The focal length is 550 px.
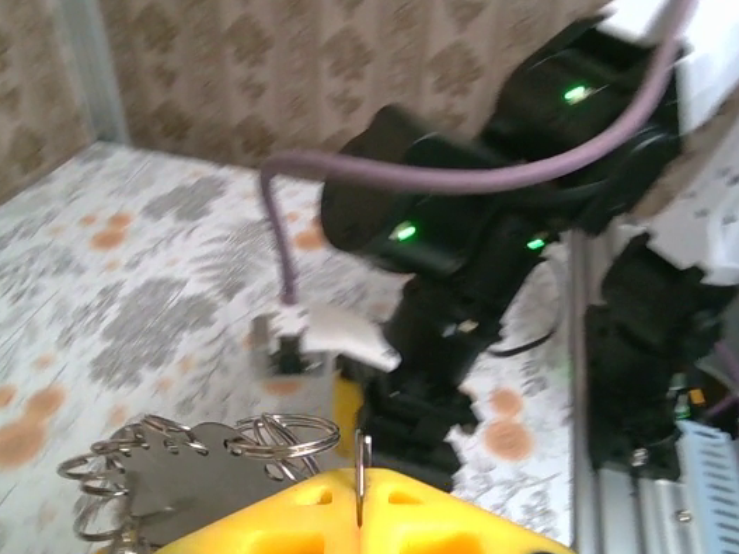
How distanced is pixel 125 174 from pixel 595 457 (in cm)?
68.3

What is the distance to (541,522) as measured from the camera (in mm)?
402

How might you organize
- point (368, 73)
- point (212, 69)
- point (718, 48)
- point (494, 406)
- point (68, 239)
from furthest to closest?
point (212, 69) → point (368, 73) → point (68, 239) → point (494, 406) → point (718, 48)

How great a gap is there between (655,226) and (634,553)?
0.240 m

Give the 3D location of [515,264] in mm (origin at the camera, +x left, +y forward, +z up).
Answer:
(-73, 278, 6)

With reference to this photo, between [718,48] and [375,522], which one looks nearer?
[375,522]

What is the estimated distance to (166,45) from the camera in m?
0.782

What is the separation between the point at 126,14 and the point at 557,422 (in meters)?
0.770

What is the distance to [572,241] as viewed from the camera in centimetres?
69.5

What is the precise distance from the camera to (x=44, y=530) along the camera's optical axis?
1.205 feet

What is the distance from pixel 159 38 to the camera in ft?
2.549

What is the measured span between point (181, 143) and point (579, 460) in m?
0.739

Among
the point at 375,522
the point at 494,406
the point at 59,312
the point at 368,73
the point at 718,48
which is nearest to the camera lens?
the point at 375,522

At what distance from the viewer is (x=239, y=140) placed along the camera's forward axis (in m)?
0.843

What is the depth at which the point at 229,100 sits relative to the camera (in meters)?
0.806

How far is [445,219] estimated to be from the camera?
245 millimetres

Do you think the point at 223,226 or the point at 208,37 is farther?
the point at 208,37

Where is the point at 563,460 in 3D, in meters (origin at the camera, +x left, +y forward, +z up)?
(-0.158, 0.445, -0.150)

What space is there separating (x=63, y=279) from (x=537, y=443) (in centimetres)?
50.6

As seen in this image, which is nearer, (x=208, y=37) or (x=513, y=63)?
(x=513, y=63)

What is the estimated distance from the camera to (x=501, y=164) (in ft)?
0.820

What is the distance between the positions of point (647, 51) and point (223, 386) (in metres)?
0.396

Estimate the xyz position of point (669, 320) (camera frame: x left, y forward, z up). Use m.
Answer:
(-0.222, 0.410, -0.032)
